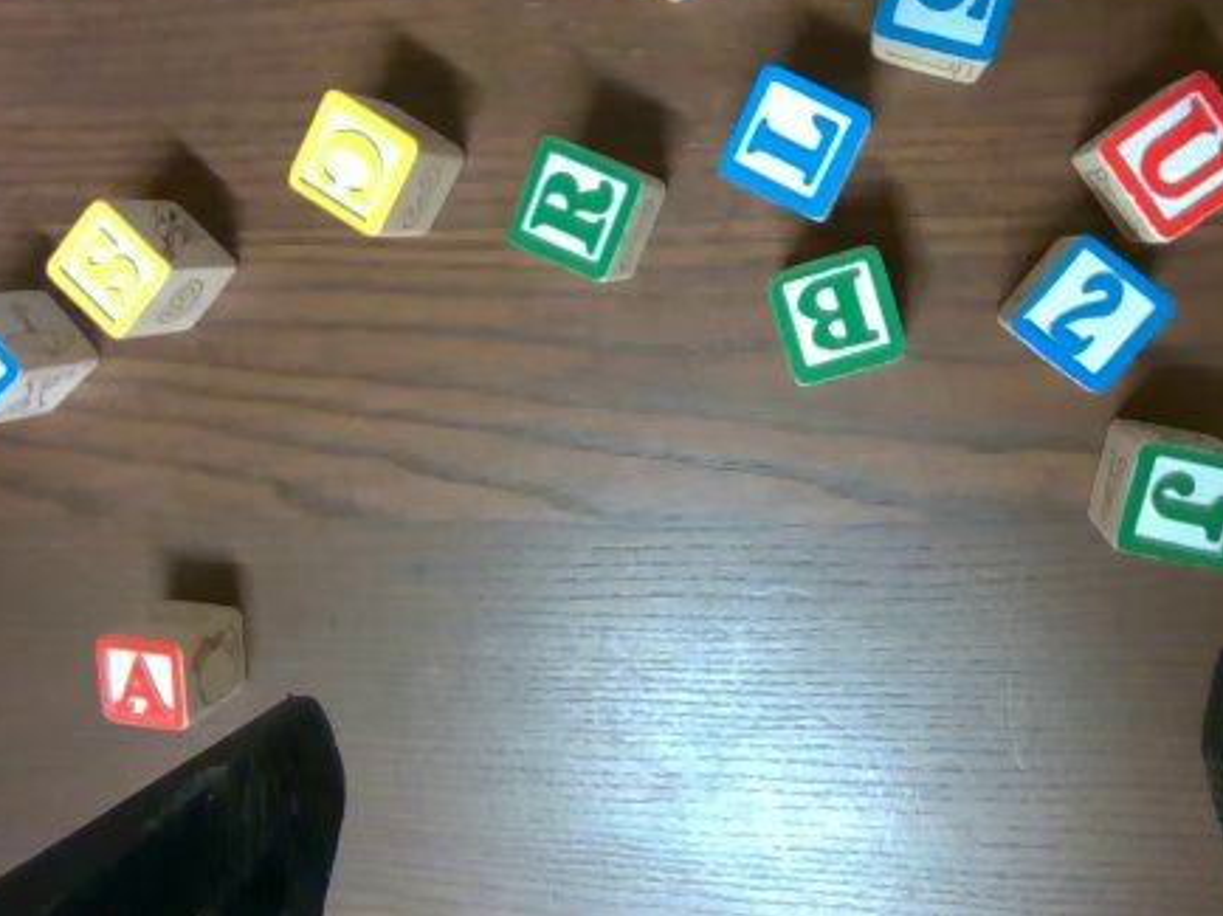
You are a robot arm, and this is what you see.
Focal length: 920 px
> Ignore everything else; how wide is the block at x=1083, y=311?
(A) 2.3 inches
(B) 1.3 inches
B
